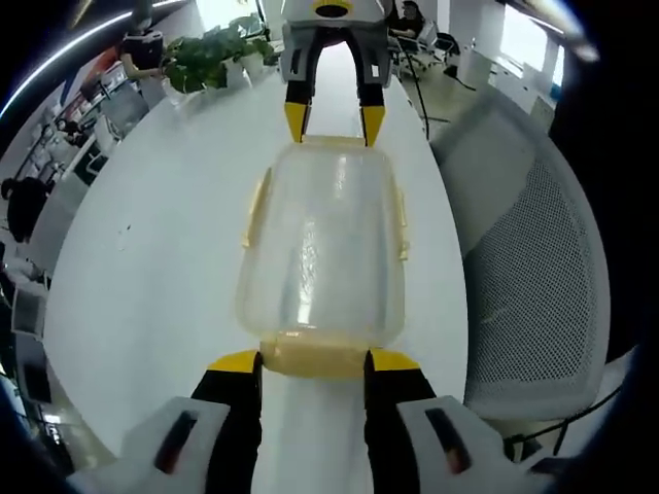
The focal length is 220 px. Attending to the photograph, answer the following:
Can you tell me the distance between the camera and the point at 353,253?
188mm

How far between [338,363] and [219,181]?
346 mm

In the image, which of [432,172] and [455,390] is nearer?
[455,390]

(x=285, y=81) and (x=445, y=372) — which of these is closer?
(x=285, y=81)

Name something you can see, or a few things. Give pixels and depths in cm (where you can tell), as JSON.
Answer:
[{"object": "white table", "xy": [154, 268], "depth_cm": 27.3}, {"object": "container", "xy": [321, 247], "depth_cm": 18.9}, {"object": "mesh chair", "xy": [535, 278]}]

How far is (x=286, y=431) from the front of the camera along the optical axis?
0.168 m

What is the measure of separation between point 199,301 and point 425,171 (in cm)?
38.1

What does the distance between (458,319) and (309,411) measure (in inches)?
7.48

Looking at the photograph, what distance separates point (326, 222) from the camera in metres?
0.194

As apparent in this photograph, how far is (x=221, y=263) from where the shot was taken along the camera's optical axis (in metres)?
0.264

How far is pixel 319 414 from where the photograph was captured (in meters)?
0.176

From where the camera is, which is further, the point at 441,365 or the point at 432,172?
the point at 432,172

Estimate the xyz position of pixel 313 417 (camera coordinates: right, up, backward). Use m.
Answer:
(-0.010, -0.172, -0.175)

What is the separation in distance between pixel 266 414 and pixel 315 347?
15.4 cm

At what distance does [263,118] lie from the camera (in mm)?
420

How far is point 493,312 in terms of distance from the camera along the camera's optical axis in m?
0.196

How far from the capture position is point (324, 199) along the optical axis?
0.198 metres

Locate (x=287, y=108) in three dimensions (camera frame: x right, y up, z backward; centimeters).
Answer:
(-3.2, 13.0, -17.0)
